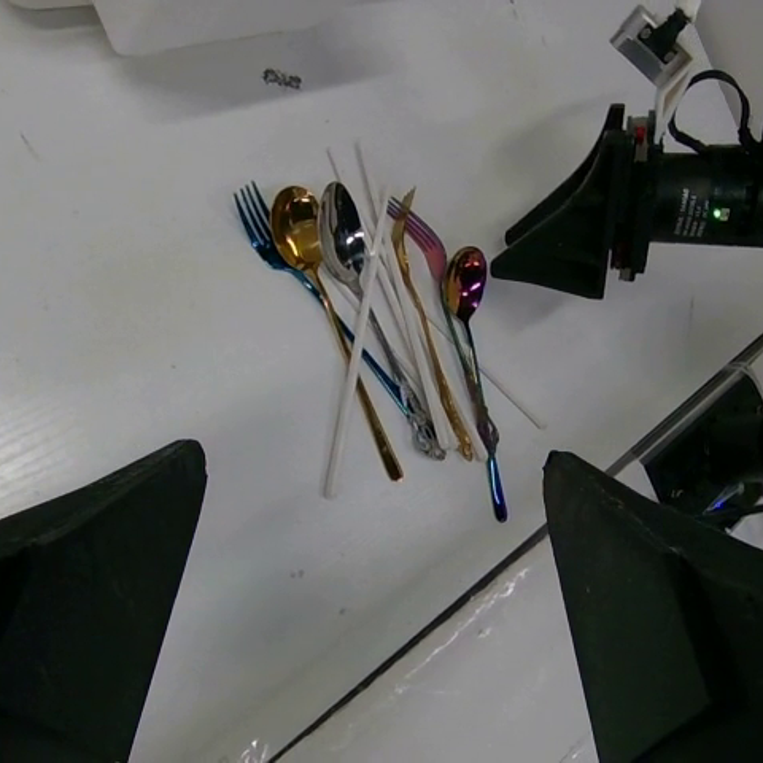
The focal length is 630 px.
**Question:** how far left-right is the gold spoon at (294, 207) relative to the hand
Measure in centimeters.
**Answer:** 6.1cm left

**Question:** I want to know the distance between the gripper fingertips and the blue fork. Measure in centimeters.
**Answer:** 30.7cm

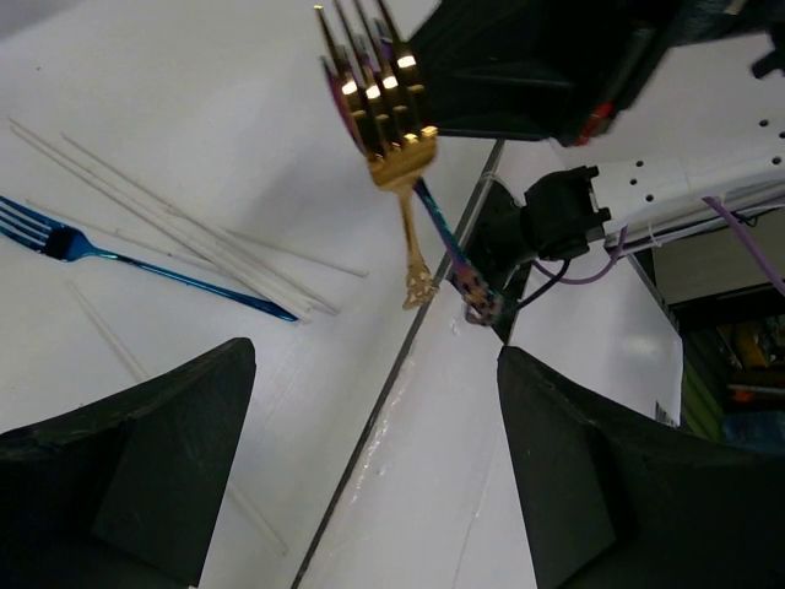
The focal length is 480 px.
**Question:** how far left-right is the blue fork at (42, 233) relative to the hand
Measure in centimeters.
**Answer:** 21.0cm left

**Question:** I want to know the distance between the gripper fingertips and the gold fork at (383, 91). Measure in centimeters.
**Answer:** 8.7cm

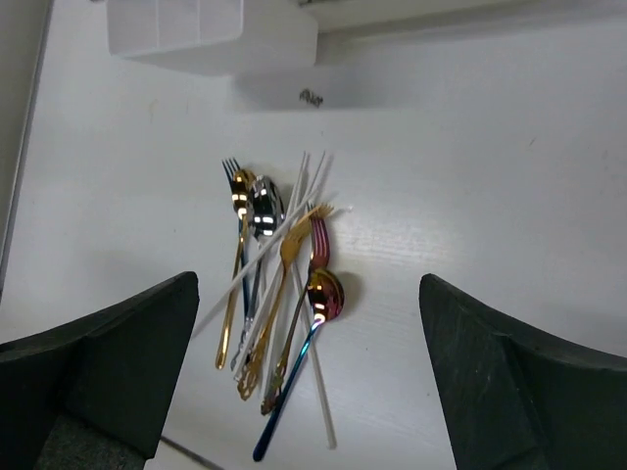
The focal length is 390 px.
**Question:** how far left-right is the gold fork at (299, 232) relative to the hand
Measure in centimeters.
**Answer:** 1.7cm left

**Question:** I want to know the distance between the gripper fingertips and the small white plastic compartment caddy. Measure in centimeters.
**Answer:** 23.0cm

